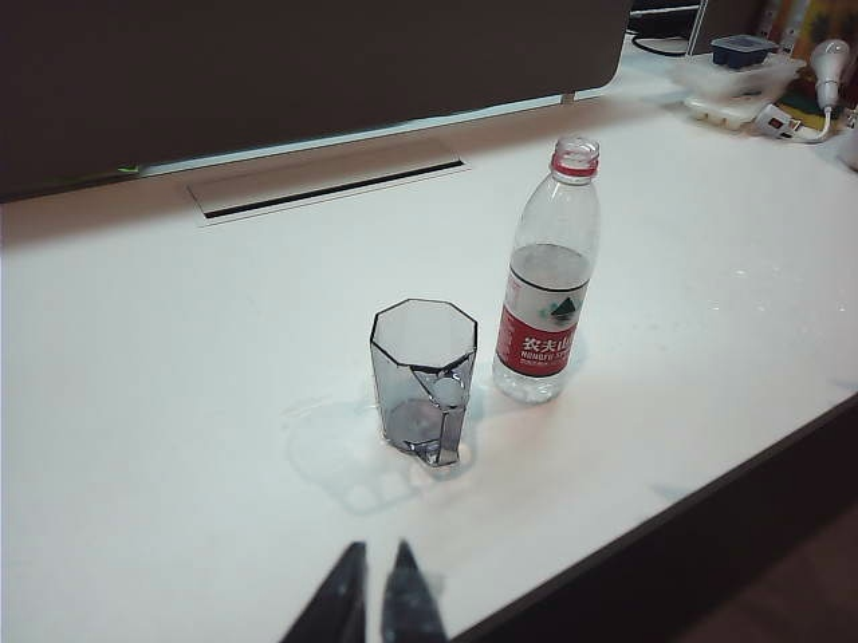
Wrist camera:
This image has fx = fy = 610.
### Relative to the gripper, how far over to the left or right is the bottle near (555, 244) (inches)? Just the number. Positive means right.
+3.5

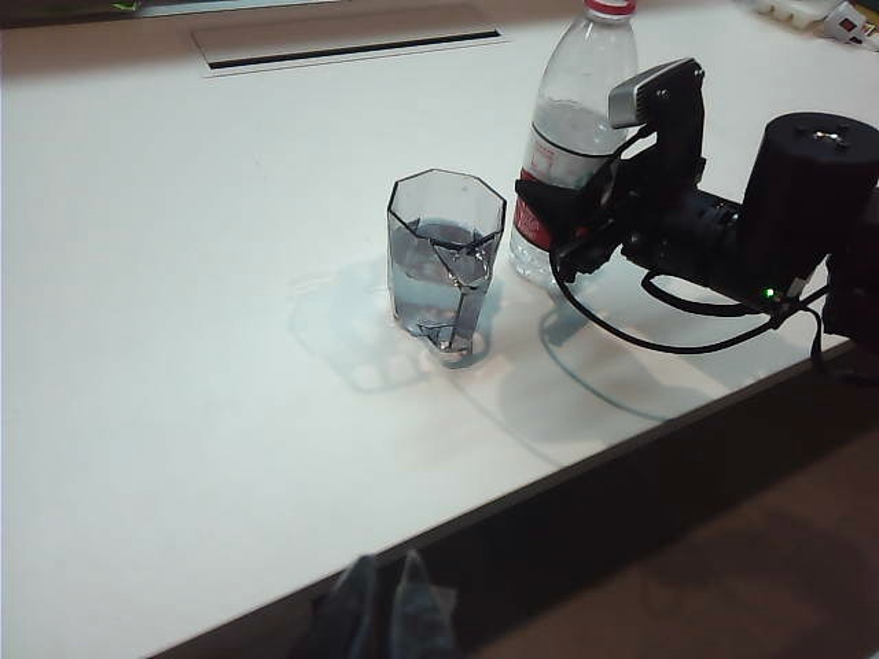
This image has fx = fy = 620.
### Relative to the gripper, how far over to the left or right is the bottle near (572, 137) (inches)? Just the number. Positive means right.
+3.4

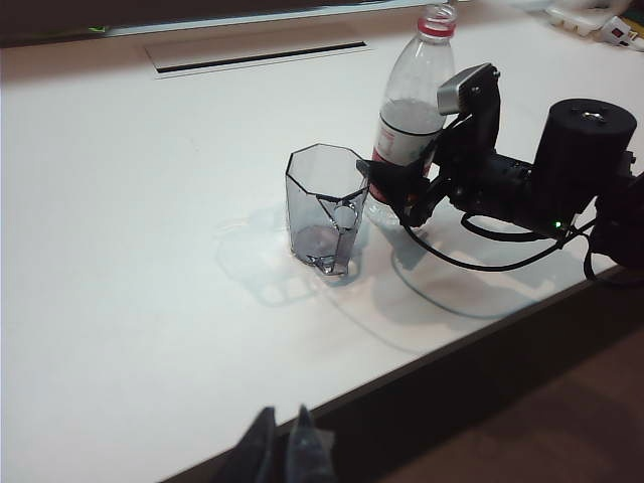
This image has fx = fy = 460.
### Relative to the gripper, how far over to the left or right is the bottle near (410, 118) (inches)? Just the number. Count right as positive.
+3.1

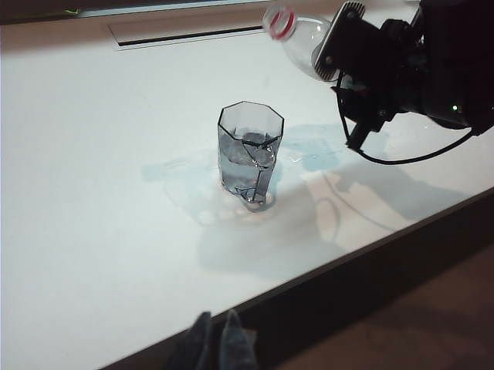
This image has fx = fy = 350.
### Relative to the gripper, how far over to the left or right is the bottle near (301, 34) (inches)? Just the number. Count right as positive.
+2.3

